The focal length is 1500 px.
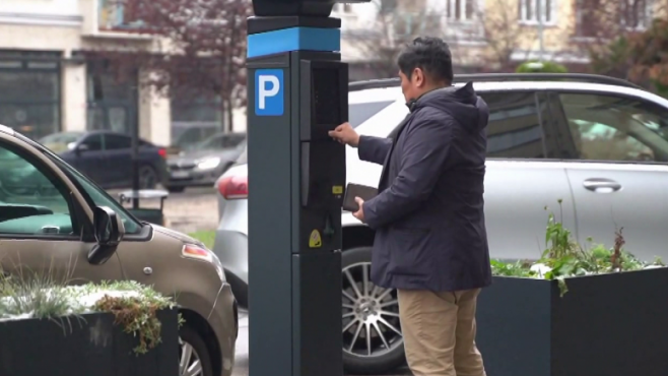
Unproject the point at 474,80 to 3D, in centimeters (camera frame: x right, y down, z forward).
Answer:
(93, -71, 992)

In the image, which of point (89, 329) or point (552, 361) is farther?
point (552, 361)

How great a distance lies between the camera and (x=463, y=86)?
615 cm

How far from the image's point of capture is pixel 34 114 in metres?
42.9

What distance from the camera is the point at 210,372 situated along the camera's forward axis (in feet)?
23.5

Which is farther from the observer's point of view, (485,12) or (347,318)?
(485,12)

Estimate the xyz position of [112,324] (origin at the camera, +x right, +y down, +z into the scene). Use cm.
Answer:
(-73, 45, 492)

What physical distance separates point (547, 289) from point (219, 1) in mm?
35273

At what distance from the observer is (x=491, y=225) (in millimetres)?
9593

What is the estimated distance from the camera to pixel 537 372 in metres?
7.22

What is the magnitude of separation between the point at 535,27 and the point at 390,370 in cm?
4467

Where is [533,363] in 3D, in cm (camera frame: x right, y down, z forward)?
(96, 84, 723)

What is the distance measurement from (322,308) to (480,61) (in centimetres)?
4125

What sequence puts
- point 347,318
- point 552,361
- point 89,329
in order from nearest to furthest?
point 89,329
point 552,361
point 347,318

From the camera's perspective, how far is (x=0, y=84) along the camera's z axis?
41.6m

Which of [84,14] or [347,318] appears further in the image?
[84,14]

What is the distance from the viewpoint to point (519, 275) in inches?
291

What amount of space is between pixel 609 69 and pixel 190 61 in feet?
82.1

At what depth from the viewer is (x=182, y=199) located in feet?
115

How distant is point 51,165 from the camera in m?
6.87

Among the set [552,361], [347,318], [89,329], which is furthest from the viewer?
[347,318]

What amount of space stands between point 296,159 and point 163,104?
4085 centimetres

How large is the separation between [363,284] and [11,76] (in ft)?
111
